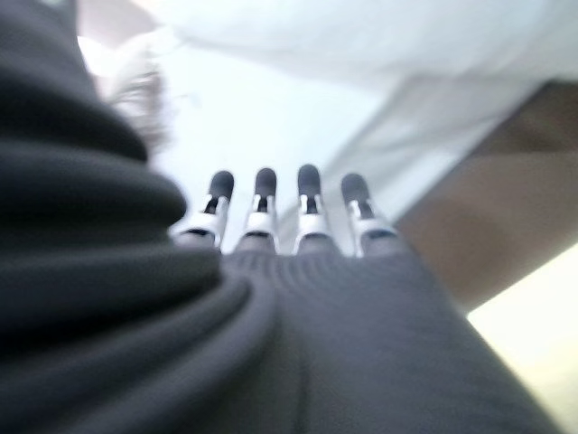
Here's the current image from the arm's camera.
In this image, is the spot at pixel (433,108) over 5.1 inches away from the camera?
=> Yes
In this image, is the spot at pixel (405,135) over 5 inches away from the camera?
=> Yes
In this image, is the spot at pixel (443,119) over 16 inches away from the camera?
=> No
Based on this photo, what's the distance between the spot at pixel (443,119) and the spot at pixel (405,135) (inches)?
=> ~1.3 inches
